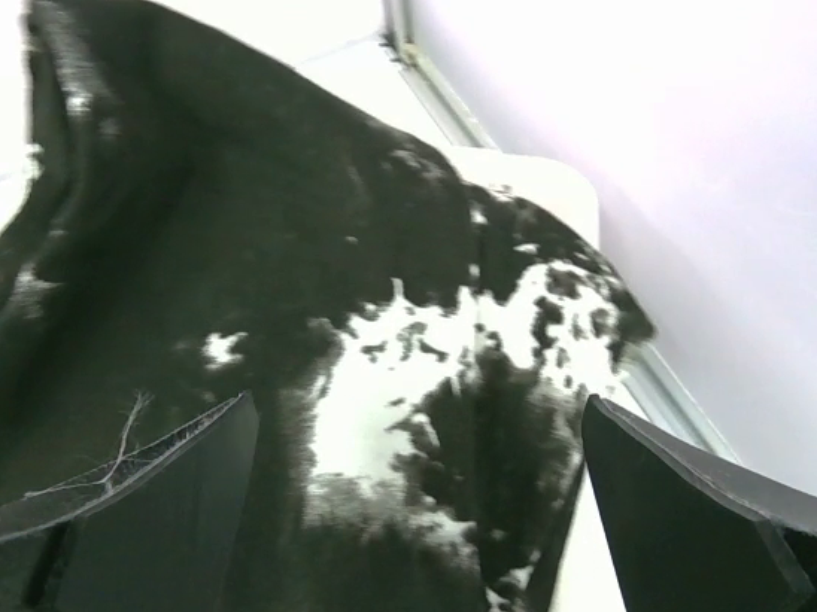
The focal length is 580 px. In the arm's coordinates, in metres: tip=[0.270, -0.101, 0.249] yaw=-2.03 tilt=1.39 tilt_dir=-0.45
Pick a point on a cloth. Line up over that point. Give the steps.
Cloth: pixel (225, 233)
Spot straight below the gripper: (434, 483)
Gap right in the picture ≈ -0.073 m
Gap up in the picture ≈ 0.084 m
Picture right, in the arm's axes = (cos(yaw), sin(yaw)) = (cos(-2.03), sin(-2.03)) = (-0.443, -0.896)
Picture up, in the arm's axes = (-sin(yaw), cos(yaw)) = (0.896, -0.443)
Move = gap right × picture right + gap up × picture up = -0.073 × (-0.443, -0.896) + 0.084 × (0.896, -0.443) = (0.108, 0.028) m
Target = tip + move = (0.270, -0.101) + (0.108, 0.028) = (0.378, -0.073) m
Length of the move = √(0.108² + 0.028²) = 0.112 m
Lined up to begin with (within 0.02 m)? 0.112 ≥ 0.02, so no
